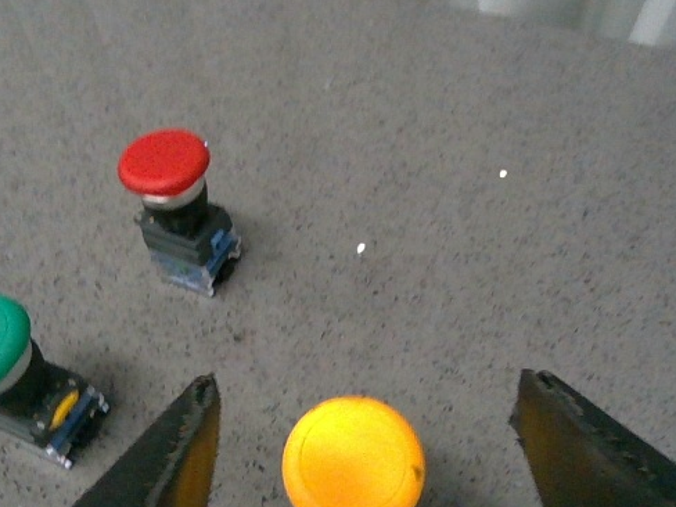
Prompt: In this picture, how far from the camera is the yellow button at pixel [353, 468]?
Response: Estimated at 0.145m.

Prompt: Say whether the point at [630, 40] is located less than 0.94m from the camera that shot this. True or false?
Response: true

Prompt: Can you tell if the point at [274, 78] is closer to the camera than the point at [111, 189]? True or false?
Response: false

Prompt: Camera-to-point at [337, 168] range?
Response: About 0.331m.

